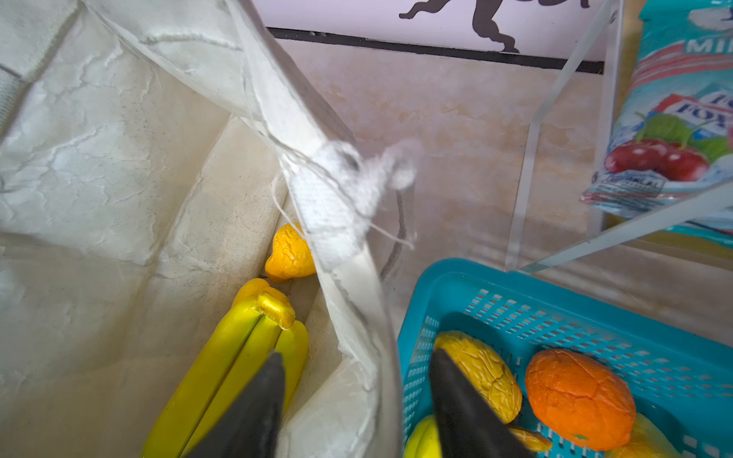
[INFO] point (456, 272) or point (476, 71) in front: point (456, 272)
[INFO] point (211, 235) observed depth (cm): 29.5
[INFO] depth to point (210, 381) (cm): 22.4
[INFO] point (211, 235) → point (267, 339) length (cm): 13.2
[INFO] est. distance point (657, 127) to point (476, 71) (cm): 30.8
